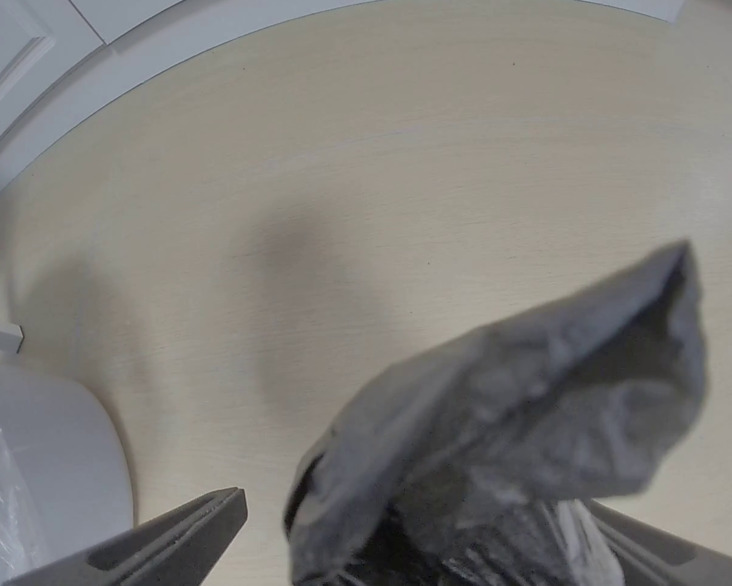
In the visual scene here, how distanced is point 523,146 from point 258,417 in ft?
0.879

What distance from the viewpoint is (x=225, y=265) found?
22.2 cm

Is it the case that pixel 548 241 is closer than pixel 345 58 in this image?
Yes

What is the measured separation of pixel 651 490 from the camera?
0.400 ft

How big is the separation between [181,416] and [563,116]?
377 millimetres

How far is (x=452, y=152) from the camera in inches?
8.71

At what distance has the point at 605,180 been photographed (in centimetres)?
19.5

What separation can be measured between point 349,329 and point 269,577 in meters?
0.169

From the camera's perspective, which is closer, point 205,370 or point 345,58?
point 205,370

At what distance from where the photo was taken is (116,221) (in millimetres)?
269

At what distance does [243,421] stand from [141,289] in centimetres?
15.0

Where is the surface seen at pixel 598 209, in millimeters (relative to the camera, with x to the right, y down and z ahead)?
(163, -64, 189)

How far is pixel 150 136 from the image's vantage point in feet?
0.998

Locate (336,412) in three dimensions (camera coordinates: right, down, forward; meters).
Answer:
(-0.018, 0.069, 0.173)

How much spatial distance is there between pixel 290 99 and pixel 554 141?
0.232m

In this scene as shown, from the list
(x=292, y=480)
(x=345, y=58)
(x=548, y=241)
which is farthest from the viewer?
(x=345, y=58)

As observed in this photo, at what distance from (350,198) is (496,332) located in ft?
0.438

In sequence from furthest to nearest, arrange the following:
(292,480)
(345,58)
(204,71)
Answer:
(204,71), (345,58), (292,480)

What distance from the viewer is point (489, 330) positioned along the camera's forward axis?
0.569 feet

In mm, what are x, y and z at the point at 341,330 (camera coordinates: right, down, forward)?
(-15, 23, 190)

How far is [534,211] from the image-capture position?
0.195 m

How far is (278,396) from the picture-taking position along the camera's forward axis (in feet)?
0.600

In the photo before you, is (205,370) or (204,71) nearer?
(205,370)
